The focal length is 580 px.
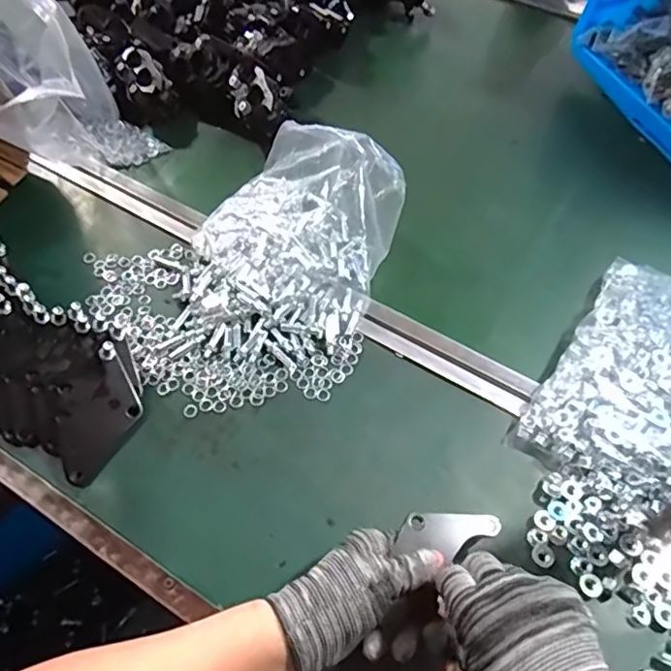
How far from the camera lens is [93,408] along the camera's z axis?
1.640 feet

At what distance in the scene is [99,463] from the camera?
1.626 ft

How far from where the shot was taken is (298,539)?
46.3 cm

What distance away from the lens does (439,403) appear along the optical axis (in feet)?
1.723

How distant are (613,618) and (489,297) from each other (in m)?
0.302

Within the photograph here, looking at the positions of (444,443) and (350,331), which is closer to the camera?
(444,443)

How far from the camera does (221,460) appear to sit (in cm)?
50.5

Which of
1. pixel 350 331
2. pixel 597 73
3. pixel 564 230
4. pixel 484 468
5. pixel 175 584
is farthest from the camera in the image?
pixel 597 73

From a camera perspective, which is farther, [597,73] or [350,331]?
[597,73]

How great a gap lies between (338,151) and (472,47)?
41.3 cm

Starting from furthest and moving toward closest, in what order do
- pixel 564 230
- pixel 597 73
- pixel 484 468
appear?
pixel 597 73 > pixel 564 230 > pixel 484 468

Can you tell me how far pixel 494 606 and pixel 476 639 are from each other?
0.065 ft

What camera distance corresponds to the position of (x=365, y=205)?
1.904 ft

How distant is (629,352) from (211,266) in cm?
40.7

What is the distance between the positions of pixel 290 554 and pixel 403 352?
21.0 centimetres

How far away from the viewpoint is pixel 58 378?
0.511 meters

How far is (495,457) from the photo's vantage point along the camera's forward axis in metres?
0.499

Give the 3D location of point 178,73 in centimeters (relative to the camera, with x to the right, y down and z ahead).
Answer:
(-19.5, -32.6, 71.6)

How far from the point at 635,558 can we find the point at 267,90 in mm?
612

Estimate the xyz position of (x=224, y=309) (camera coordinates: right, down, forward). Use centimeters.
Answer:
(-10.8, -2.5, 56.1)

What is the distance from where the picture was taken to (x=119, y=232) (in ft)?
2.055

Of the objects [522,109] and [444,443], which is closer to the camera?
[444,443]

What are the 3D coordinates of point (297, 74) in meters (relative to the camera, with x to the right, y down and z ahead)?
(-0.051, -0.348, 0.768)
